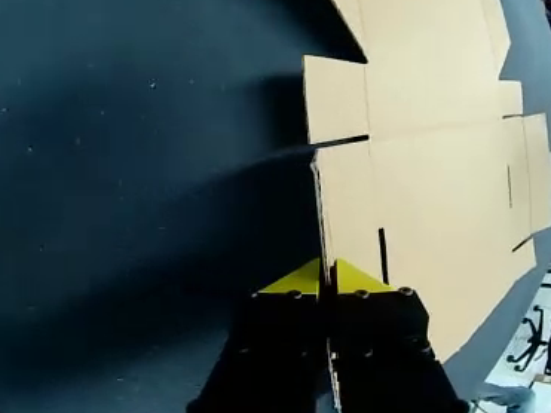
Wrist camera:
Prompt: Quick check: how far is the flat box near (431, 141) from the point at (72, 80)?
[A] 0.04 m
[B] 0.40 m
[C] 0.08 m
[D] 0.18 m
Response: [D] 0.18 m

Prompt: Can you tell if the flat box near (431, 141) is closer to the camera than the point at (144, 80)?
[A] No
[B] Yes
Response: [A] No

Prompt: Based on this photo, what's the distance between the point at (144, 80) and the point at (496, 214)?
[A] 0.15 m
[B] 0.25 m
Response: [B] 0.25 m

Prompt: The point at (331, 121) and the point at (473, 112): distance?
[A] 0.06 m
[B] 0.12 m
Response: [B] 0.12 m

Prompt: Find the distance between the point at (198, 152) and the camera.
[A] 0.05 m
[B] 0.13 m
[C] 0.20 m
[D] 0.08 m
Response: [B] 0.13 m

